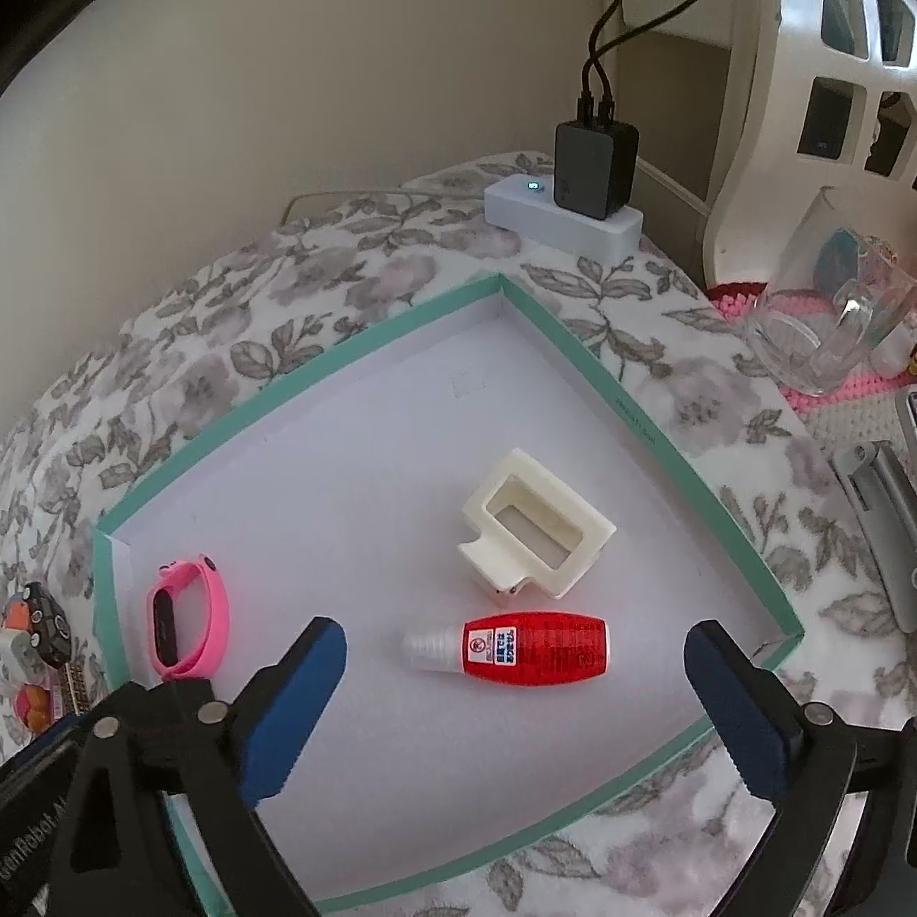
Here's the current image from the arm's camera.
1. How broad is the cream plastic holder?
About 0.051 metres.
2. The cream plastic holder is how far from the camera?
About 0.164 metres.
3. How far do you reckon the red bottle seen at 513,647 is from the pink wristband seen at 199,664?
About 0.149 metres.
